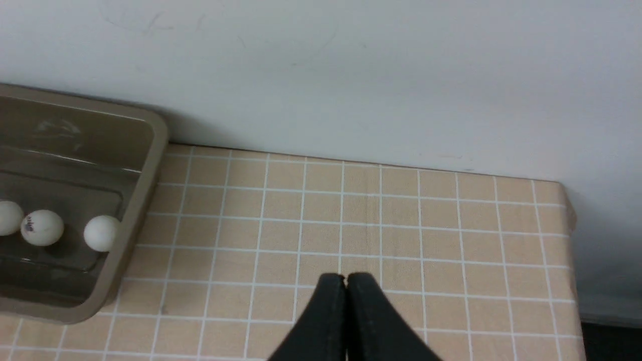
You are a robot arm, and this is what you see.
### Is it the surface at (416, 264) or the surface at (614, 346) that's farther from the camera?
The surface at (614, 346).

